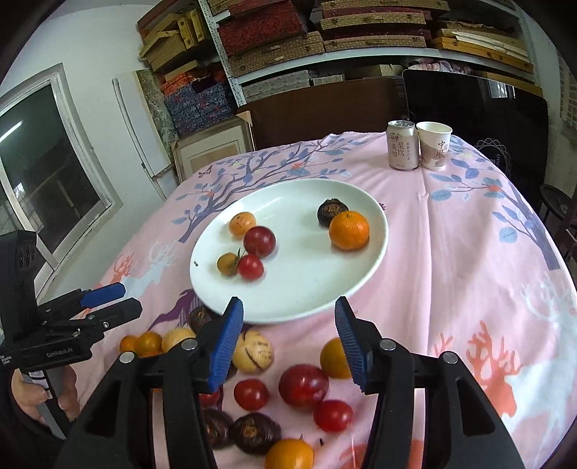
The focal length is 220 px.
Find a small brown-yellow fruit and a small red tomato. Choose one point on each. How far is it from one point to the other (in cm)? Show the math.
Small brown-yellow fruit: pixel (227, 263), depth ≈ 27.1 cm
Small red tomato: pixel (250, 266), depth ≈ 25.7 cm
Gap across the image ≈ 3.1 cm
Depth gap = 27.1 − 25.7 = 1.4 cm
Distance = √(gap across the image² + depth gap²) = √(3.1² + 1.4²) = 3.4 cm
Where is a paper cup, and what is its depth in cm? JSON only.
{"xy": [435, 150], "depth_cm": 31.7}
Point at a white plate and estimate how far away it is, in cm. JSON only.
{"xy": [307, 296], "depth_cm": 23.0}
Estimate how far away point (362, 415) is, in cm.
13.2
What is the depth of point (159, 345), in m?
0.21
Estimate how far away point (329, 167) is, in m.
0.45
